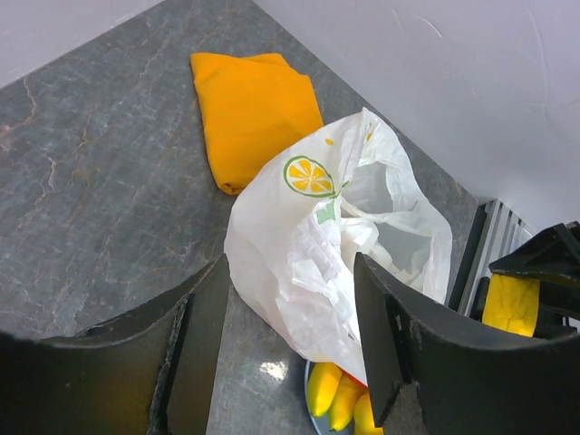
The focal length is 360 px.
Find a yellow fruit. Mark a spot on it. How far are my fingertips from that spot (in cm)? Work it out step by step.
Where the fingertips would meet: at (291, 263), depth ≈ 14.9 cm
Yellow fruit: at (324, 376), depth ≈ 42.6 cm
Forward = object depth − fingertip depth = 42.6 − 14.9 = 27.7 cm
Right of the fingertips ≈ 3.7 cm
Down from the fingertips ≈ 17.2 cm
Distance = √(forward² + right² + down²) = √(27.7² + 3.7² + 17.2²) = 32.8 cm
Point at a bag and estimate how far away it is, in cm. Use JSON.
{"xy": [339, 195], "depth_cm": 35.9}
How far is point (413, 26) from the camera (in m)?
0.61
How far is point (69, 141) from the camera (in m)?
0.44
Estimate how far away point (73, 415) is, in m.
0.05
